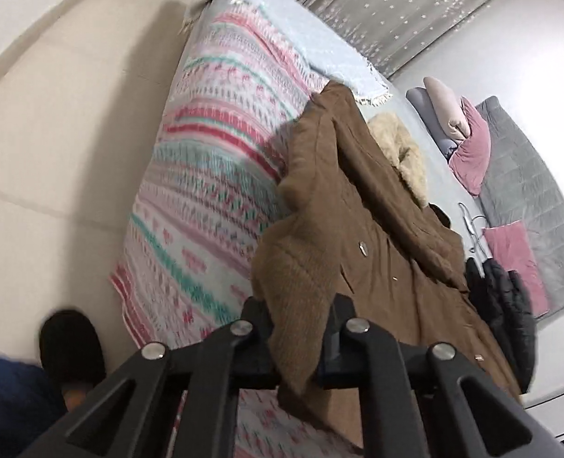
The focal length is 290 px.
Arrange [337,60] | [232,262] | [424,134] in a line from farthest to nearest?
[424,134]
[337,60]
[232,262]

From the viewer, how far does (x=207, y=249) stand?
25.4 cm

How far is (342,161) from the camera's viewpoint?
1.417 feet

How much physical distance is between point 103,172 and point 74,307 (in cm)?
34.1

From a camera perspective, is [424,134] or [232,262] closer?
[232,262]

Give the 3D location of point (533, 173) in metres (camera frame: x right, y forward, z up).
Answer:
(1.924, 1.495, 0.369)

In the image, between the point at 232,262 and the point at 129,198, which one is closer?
the point at 232,262

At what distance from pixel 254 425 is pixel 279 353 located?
17.4cm

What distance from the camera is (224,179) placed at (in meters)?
0.285

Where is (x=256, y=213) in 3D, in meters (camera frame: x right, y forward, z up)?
(-0.025, 0.272, 0.015)

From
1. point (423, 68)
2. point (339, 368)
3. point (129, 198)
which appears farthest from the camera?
point (423, 68)

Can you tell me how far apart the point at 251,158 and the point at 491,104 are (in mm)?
2627

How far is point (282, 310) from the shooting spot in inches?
3.40

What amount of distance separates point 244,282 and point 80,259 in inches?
19.01

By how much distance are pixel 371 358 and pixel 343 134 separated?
417 millimetres

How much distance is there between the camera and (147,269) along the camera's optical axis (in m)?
0.352

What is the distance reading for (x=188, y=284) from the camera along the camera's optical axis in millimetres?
252

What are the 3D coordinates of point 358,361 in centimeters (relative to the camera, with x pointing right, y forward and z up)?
(2.2, 7.4, -3.9)

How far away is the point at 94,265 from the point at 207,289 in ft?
1.455

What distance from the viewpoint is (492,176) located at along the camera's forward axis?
1732 mm

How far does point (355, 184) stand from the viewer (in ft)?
1.426

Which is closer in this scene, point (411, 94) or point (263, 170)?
point (263, 170)

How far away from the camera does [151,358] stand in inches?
2.66
